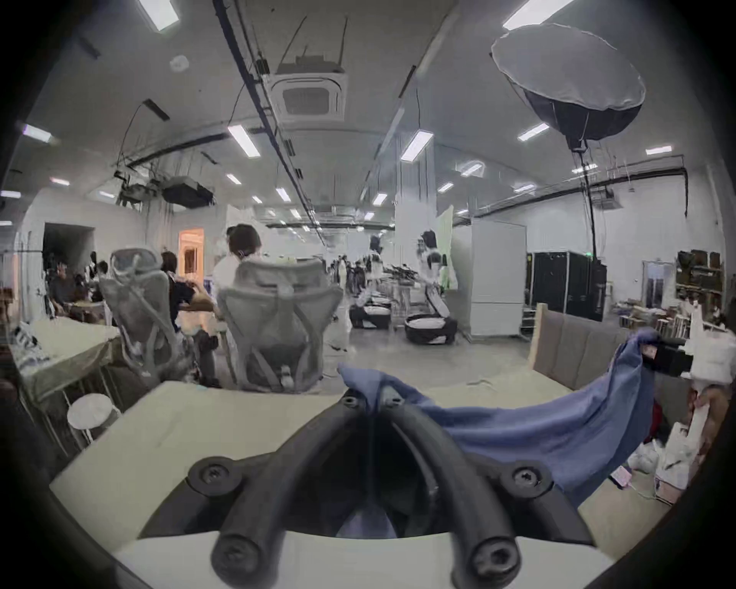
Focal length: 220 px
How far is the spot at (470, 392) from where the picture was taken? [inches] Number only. 33.7
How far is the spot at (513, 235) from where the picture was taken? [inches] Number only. 106.2
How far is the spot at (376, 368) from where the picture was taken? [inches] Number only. 84.6
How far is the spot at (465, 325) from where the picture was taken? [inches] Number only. 119.8
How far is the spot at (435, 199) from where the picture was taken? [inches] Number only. 215.5
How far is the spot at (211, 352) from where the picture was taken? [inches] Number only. 48.6
